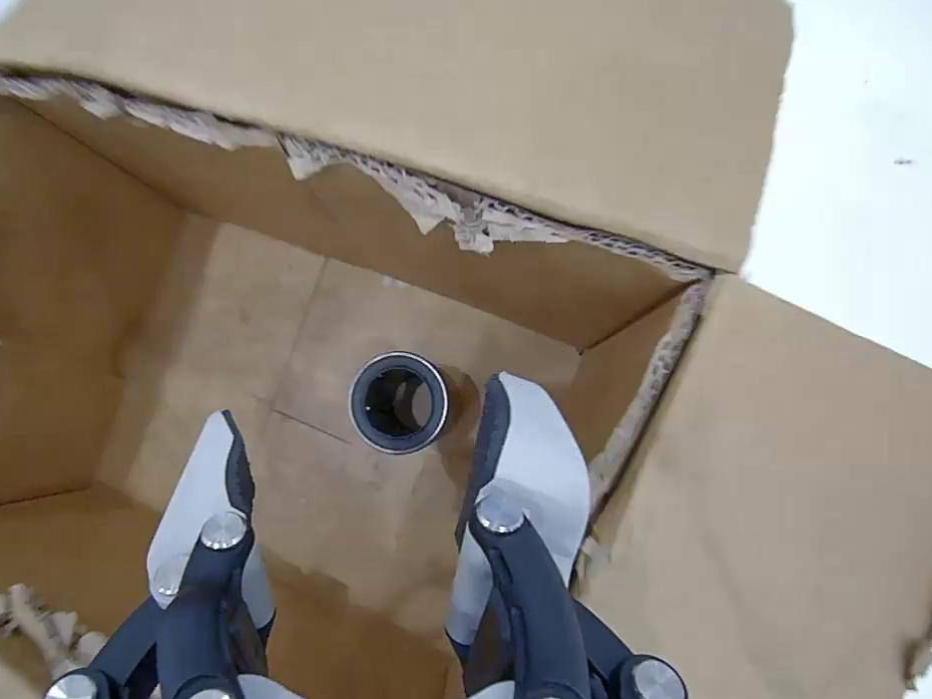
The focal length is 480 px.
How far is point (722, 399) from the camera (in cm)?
13.5
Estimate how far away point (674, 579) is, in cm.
13.8
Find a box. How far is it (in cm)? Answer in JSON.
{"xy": [272, 140], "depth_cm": 16.6}
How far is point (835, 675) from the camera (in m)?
0.138
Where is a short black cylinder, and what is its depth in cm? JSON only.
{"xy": [379, 388], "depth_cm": 26.4}
